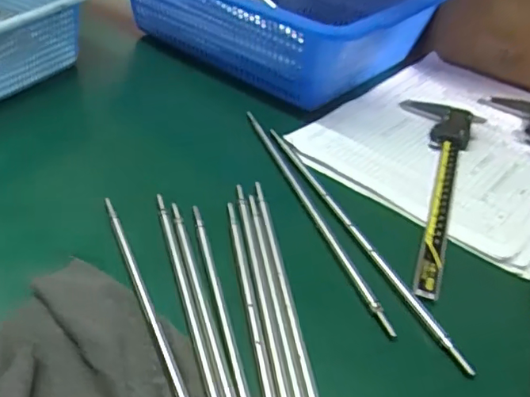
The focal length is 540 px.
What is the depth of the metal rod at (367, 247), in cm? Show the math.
Opposite edges: (272, 129), (473, 375)
Physical size ≈ 25.2 cm
Size in the image = √((473 − 272)² + (375 − 129)²) = 318 px
Distance from the camera = focal length × physical size / size in the image = 540 × 25.2 / 318 = 42.8 cm
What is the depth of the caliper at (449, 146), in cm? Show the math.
Opposite edges: (464, 109), (414, 294)
Physical size ≈ 16.8 cm
Size in the image = √((464 − 414)² + (294 − 109)²) = 192 px
Distance from the camera = focal length × physical size / size in the image = 540 × 16.8 / 192 = 47.2 cm
